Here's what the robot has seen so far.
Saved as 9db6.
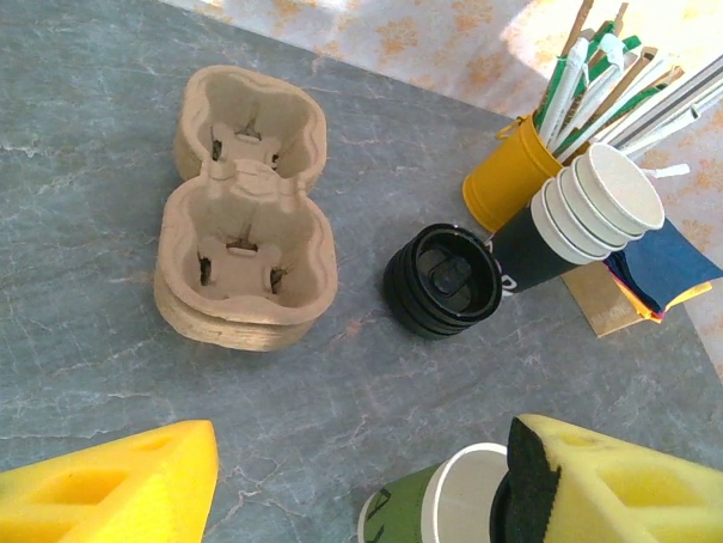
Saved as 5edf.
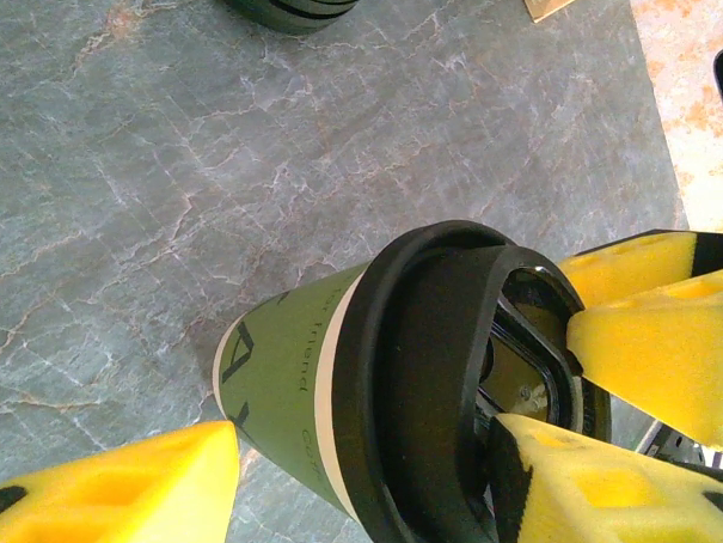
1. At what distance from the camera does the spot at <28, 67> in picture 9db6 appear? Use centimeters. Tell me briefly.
I'd estimate 36.1 centimetres.
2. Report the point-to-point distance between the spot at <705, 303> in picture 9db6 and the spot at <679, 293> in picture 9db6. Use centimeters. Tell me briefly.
My estimate is 21.0 centimetres.
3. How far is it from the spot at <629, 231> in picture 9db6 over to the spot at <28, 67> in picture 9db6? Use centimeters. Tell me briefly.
About 50.0 centimetres, straight-line.
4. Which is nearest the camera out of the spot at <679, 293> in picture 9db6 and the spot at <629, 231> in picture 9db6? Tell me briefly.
the spot at <629, 231> in picture 9db6
